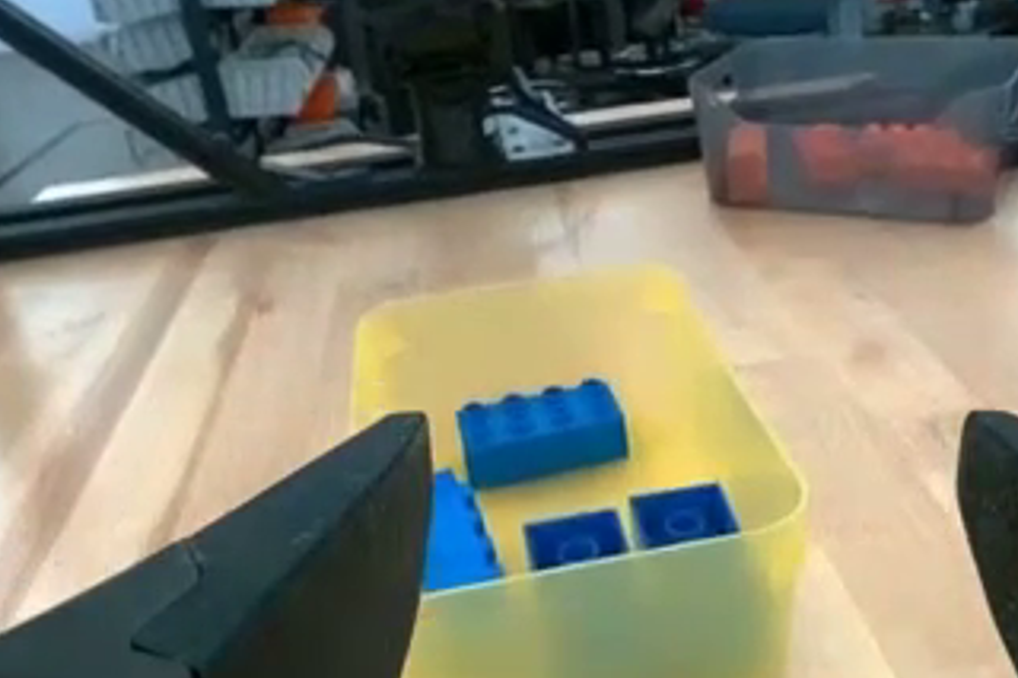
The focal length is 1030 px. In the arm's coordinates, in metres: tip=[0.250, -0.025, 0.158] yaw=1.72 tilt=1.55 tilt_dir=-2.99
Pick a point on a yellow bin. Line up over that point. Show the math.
Yellow bin: pixel (577, 654)
Where the gripper would land: below the picture
Error right in the picture ≈ -0.030 m
Error up in the picture ≈ 0.112 m
Picture right, in the arm's axes = (cos(yaw), sin(yaw)) = (cos(1.72), sin(1.72)) = (-0.149, 0.989)
Picture up, in the arm's axes = (-sin(yaw), cos(yaw)) = (-0.989, -0.149)
Move = error right × picture right + error up × picture up = -0.030 × (-0.149, 0.989) + 0.112 × (-0.989, -0.149) = (-0.106, -0.046) m
Target = tip + move = (0.250, -0.025) + (-0.106, -0.046) = (0.144, -0.071) m
Distance to move = √((-0.106)² + (-0.046)²) = 0.116 m
Lined up to begin with (within 0.02 m)? 0.116 ≥ 0.02, so no
